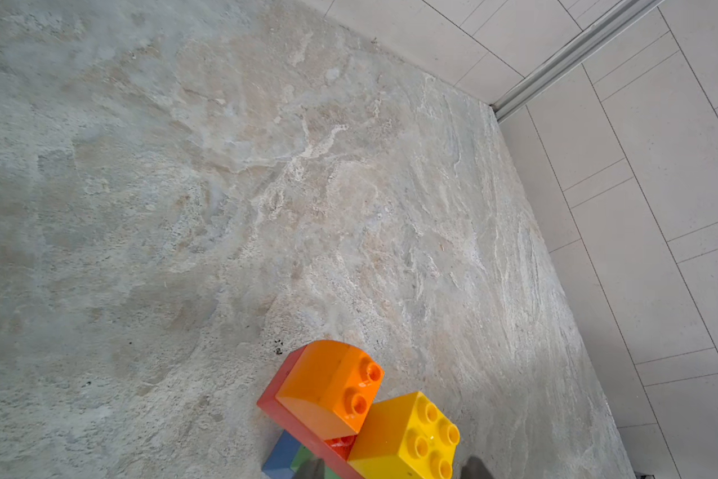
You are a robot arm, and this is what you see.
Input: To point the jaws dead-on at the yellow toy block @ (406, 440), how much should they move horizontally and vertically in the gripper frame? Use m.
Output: Move the gripper 0.006 metres right and 0.052 metres down.
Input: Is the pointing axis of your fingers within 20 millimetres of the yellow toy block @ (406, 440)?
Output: No
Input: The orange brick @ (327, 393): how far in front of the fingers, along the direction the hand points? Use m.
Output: 0.056 metres along the approach axis.
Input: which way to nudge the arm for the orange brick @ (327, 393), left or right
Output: My answer: left.
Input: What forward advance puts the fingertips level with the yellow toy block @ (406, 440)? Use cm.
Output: Around 5.0 centimetres to go.
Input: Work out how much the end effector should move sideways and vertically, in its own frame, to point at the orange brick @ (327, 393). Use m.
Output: Aligning the claw with the orange brick @ (327, 393) in gripper coordinates takes 0.027 metres left and 0.032 metres down.
